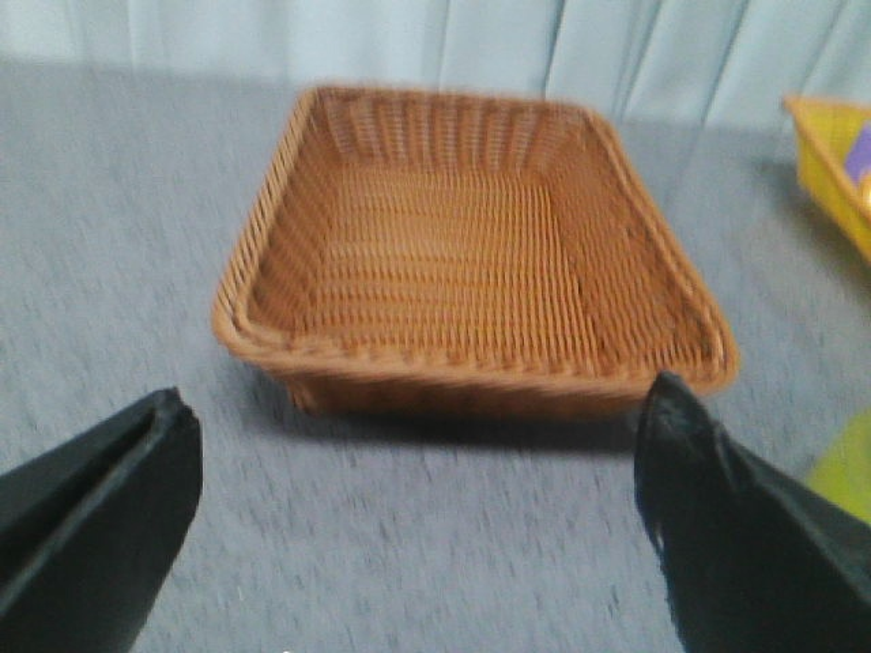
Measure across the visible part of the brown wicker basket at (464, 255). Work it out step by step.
Physical size ~ 23.8 cm
Edge pixels: (237, 247), (685, 257)
Apparent size = sqrt((685 - 237)**2 + (257 - 247)**2) = 448 px
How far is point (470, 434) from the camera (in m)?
0.34
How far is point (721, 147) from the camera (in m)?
0.69
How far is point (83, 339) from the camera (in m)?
0.36
